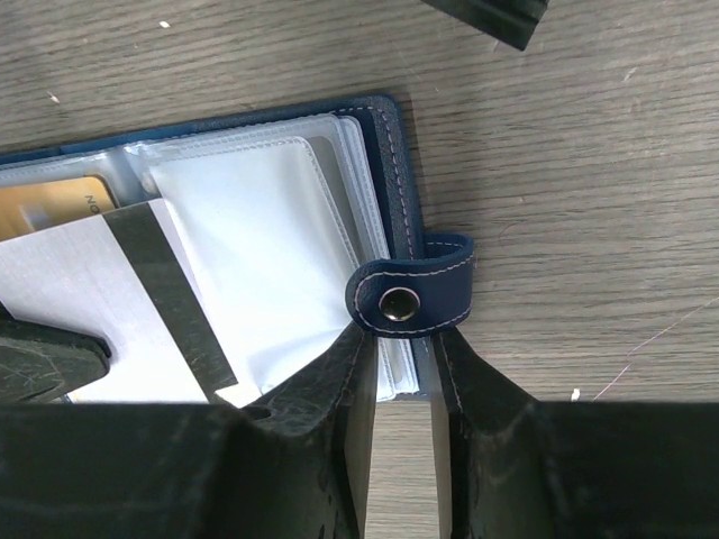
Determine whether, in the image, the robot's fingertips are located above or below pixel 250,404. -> The robot's fingertips appear above pixel 250,404 in the image.
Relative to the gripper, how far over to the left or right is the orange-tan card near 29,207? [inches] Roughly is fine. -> Left by 4 inches.
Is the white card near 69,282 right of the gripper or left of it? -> Left.
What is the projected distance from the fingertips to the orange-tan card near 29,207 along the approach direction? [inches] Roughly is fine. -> 1 inch.
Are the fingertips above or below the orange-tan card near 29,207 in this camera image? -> In the camera image, the fingertips are below the orange-tan card near 29,207.
